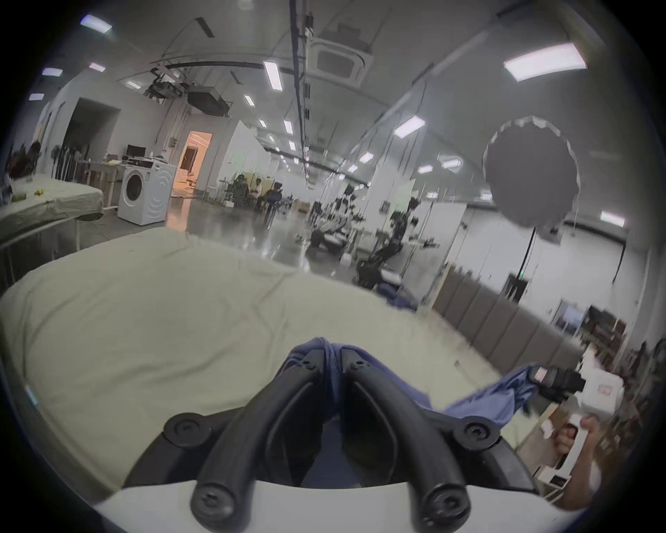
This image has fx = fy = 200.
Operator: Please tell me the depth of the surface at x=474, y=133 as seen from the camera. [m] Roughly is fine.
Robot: 4.2 m or so.
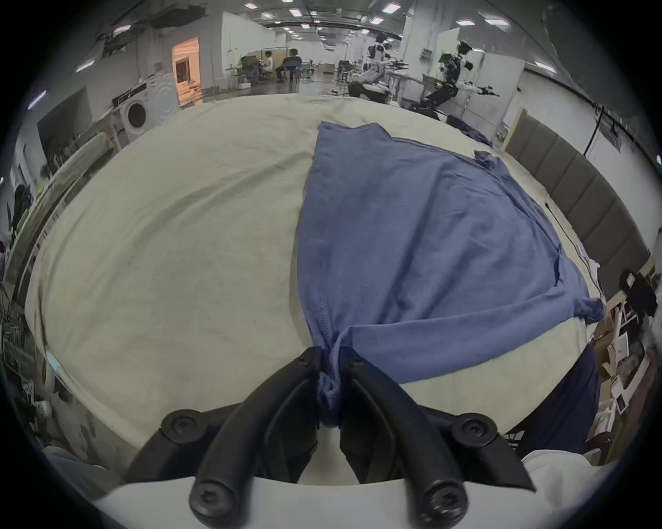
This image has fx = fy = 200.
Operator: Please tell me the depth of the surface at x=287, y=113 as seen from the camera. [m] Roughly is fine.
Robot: 0.4 m or so.
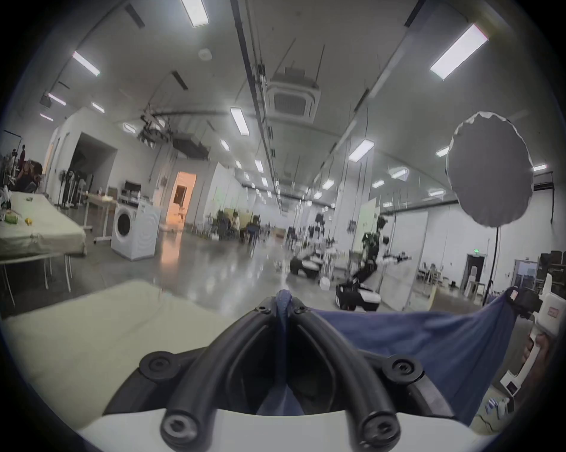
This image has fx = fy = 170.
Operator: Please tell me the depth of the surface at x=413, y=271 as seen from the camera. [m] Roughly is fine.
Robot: 2.2 m or so.
